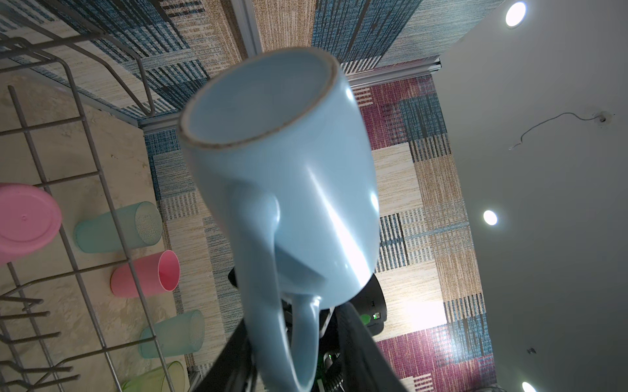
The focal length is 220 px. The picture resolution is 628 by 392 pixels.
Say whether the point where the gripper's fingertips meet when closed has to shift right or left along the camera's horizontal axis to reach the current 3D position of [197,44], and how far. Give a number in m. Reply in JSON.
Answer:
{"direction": "left", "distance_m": 0.206}

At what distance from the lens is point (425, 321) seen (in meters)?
0.706

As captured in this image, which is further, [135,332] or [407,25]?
[407,25]

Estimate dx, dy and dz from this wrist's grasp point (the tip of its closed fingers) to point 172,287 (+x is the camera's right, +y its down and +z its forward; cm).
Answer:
(-27.4, 14.6, 37.7)

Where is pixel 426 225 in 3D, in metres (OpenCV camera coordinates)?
(0.404, 0.110, 0.710)

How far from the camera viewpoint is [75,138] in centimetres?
42.6

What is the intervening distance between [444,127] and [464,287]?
495mm

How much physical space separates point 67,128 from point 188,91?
0.261 meters

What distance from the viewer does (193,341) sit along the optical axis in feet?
1.581

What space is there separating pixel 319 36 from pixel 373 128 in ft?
1.088

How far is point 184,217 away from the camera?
0.693m

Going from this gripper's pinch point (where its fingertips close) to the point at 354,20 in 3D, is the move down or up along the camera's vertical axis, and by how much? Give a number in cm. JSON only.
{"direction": "up", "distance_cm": 37.9}

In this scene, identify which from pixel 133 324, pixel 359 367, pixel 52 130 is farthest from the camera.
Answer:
pixel 133 324

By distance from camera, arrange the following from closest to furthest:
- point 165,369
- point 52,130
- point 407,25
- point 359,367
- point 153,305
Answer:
point 359,367, point 165,369, point 52,130, point 407,25, point 153,305

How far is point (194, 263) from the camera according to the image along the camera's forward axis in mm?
689

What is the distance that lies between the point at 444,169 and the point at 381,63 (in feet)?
1.232

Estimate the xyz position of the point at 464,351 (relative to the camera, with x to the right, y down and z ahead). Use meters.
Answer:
(0.530, 0.492, 0.709)

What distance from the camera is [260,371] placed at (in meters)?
0.071

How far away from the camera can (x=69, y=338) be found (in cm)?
34.6

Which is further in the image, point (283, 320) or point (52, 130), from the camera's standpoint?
point (52, 130)

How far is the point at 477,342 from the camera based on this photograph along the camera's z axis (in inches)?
27.98

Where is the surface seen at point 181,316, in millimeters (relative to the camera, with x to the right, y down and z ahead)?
(-273, 271, 501)

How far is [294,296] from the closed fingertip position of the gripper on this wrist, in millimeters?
10

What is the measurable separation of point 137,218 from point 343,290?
415mm

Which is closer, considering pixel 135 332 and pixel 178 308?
pixel 135 332

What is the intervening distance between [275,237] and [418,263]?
2.521ft

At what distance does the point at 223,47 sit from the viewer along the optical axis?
1.512 feet
